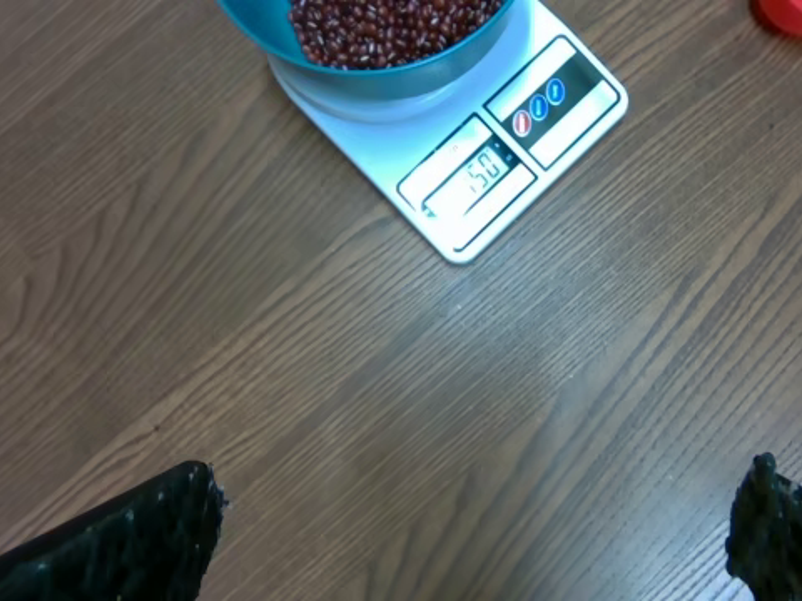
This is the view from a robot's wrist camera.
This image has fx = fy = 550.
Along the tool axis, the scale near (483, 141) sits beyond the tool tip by 0.267 meters.
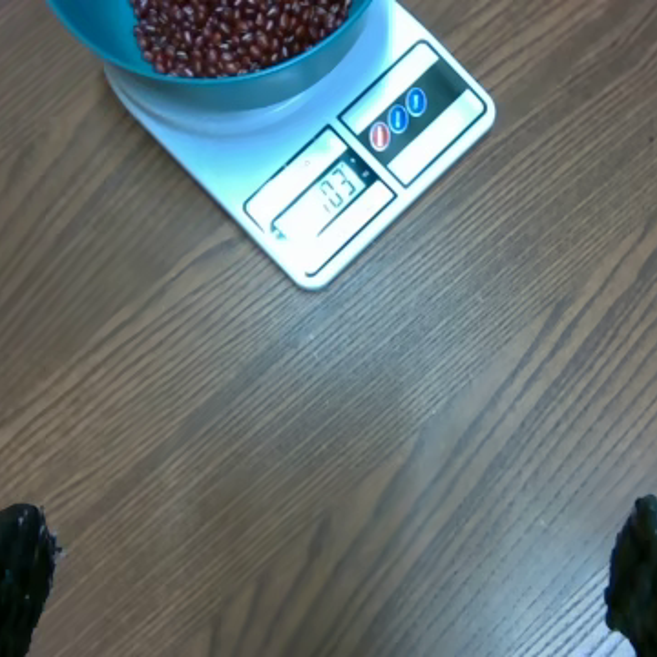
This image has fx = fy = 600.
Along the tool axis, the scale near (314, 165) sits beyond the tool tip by 0.264 meters.
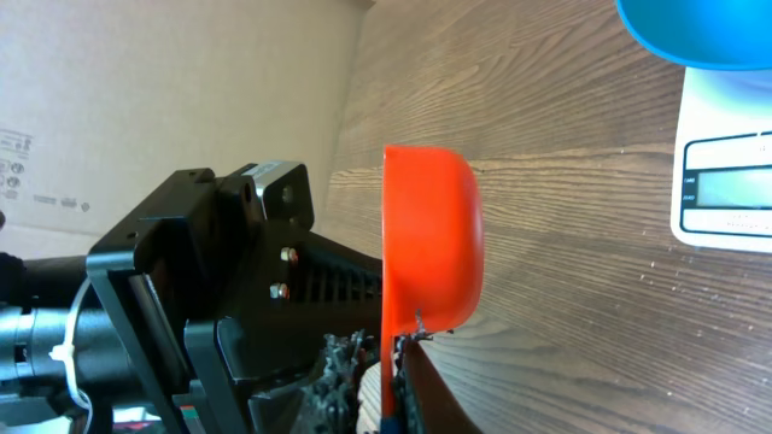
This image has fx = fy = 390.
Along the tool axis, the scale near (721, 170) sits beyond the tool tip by 0.141 meters.
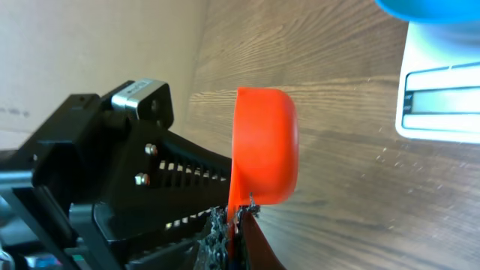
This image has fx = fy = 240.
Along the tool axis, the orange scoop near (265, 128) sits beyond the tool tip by 0.024 meters.
